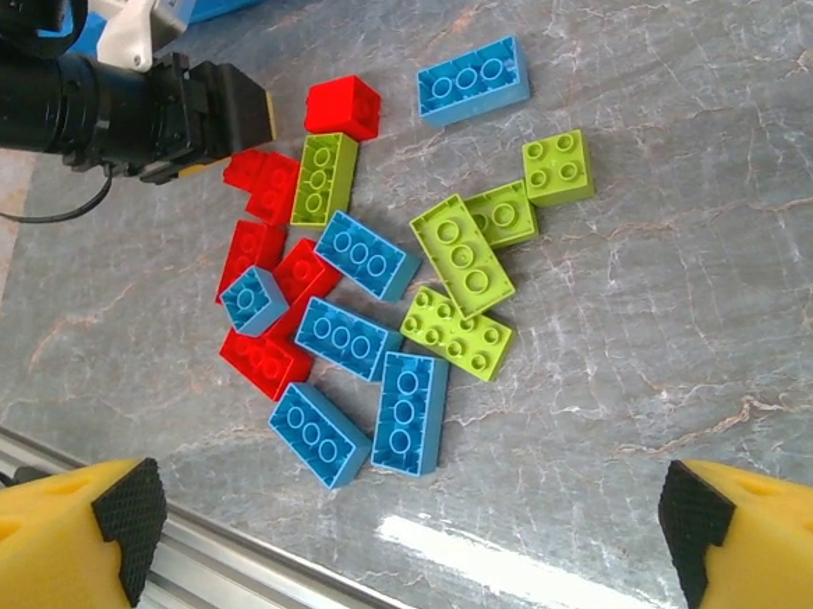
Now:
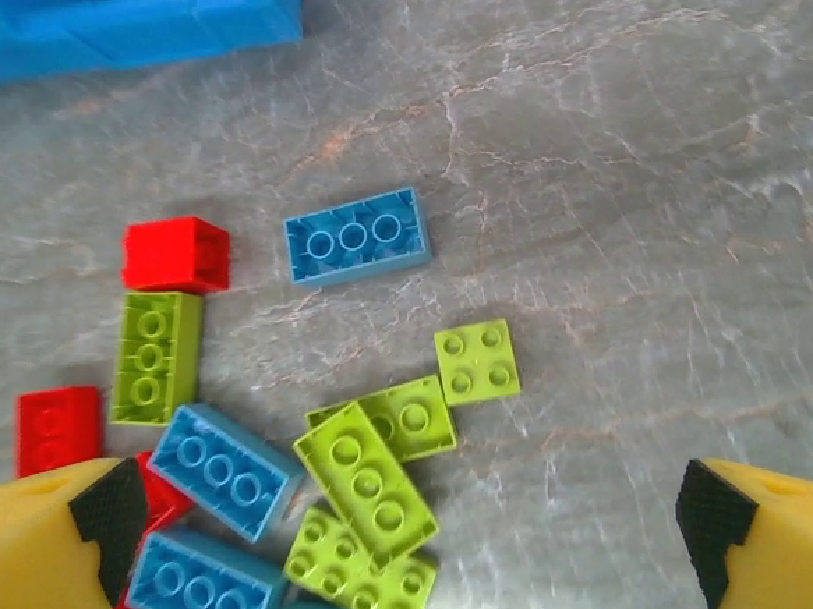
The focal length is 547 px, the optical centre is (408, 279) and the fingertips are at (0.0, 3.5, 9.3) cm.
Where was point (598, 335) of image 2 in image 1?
[666, 146]
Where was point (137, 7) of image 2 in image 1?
out of view
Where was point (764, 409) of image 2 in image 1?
out of view
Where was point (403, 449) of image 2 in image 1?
[493, 236]
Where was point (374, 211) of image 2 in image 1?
[483, 58]
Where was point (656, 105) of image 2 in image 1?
out of view
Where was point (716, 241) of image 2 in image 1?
[787, 56]
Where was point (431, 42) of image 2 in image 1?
out of view
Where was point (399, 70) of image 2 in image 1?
out of view
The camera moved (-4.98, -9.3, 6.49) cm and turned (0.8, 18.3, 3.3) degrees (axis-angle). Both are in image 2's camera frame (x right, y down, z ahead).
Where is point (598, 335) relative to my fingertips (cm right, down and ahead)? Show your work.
In image 1: (666, 146)
Lens distortion: small
Corrected for the turn = (666, 146) rotated by (-0.8, -18.3, -3.3) degrees = (467, 157)
Disparity in y = 157 − 335 = -178 px
Pixels from centre = 157 − 279 = -122 px
Depth = (focal length × move down − pixels from centre × move ahead) / disparity = (547 × (-9.3) − (-122) × 6.49) / (-178) = (-5087.1 − (-791.78)) / (-178) = -4295.32 / (-178) = 24.1 cm
Right of the camera = (x − centre x) × depth / focal length = (598 − 408) × 24.1 / 547 = 8.4 cm
Down from the camera = (y − centre y) × depth / focal length = (335 − 279) × 24.1 / 547 = 2.5 cm
From the fingertips = (right, down, depth) − fingertips = (8.4, 2.5, 24.1) − (0.0, 3.5, 9.3) = (8.4, -1.0, 14.8) cm
Between the fingers? no
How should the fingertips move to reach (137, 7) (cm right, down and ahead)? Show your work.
In image 1: out of view, so can't triangulate
Depth ≈ 25.7 cm
Right of the camera ≈ -12.9 cm
Down from the camera ≈ -13.0 cm
From the fingertips = (right, down, depth) − fingertips = (-12.9, -13.0, 25.7) − (0.0, 3.5, 9.3) = (-12.9, -16.5, 16.4) cm
Between the fingers? no
